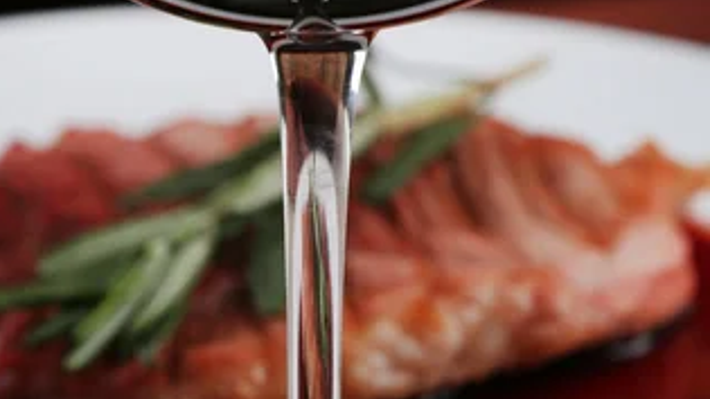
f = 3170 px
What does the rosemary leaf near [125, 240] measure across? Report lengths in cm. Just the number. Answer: 0.6
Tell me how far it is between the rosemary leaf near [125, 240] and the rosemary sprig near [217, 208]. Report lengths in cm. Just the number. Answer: 2.1
